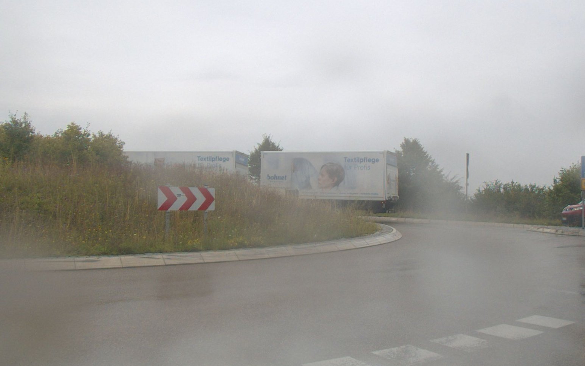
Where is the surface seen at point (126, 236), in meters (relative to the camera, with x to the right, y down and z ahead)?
(-3.42, 1.05, 12.67)

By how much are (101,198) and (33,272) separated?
3.18 m

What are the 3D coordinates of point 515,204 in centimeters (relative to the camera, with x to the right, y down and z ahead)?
(1635, 148, 4429)

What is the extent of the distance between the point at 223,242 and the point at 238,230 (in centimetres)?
63

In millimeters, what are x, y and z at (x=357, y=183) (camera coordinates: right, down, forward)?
(3490, 25, 32544)

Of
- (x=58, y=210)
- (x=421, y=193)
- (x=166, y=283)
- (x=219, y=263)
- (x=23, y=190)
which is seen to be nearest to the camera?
(x=166, y=283)

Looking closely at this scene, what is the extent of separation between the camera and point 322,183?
3327 cm

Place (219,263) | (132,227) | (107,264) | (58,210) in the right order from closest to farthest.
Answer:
(107,264)
(219,263)
(132,227)
(58,210)

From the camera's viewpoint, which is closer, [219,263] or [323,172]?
[219,263]

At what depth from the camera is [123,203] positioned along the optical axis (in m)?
13.3

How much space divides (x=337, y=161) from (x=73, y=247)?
22.5 meters

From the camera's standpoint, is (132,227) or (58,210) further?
(58,210)

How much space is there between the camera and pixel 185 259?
11.5 m

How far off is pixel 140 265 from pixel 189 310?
4.00m

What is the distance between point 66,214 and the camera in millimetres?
14245

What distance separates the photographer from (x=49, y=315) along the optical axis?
22.8 feet

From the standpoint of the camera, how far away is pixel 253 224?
14.2 meters

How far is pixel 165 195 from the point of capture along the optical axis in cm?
1336

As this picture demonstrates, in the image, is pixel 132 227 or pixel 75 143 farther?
pixel 75 143

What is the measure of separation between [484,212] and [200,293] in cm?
2978

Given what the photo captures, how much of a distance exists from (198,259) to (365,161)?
21.7m

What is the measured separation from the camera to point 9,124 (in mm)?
19283

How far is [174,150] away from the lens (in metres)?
36.4
